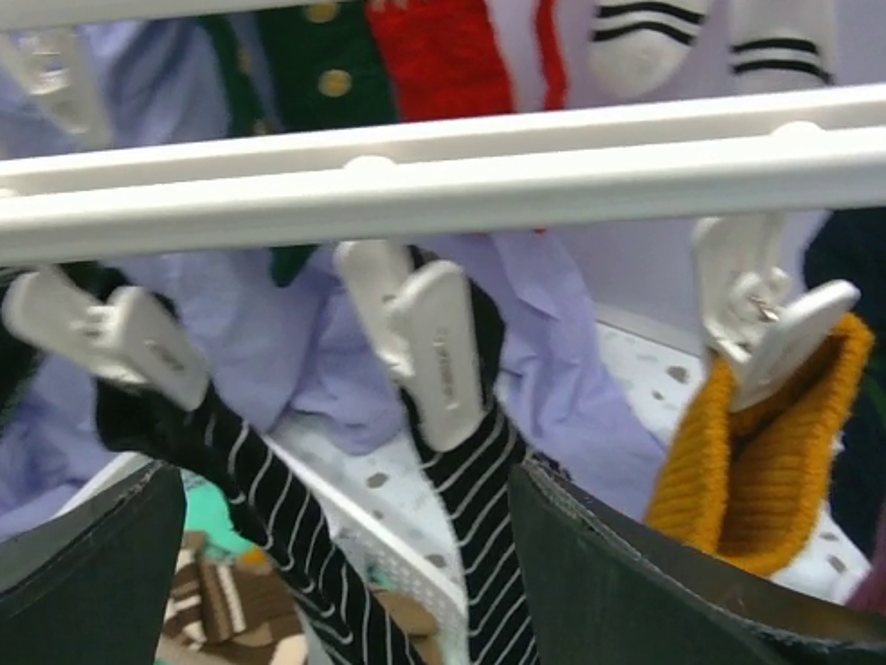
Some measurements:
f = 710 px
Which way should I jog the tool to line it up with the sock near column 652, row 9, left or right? Right, judging by the image.
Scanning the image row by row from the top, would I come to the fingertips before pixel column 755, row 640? Yes.
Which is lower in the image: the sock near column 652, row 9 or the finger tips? In the image, the finger tips appear lower than the sock near column 652, row 9.
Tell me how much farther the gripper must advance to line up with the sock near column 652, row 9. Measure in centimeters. 35.3 centimeters or so.
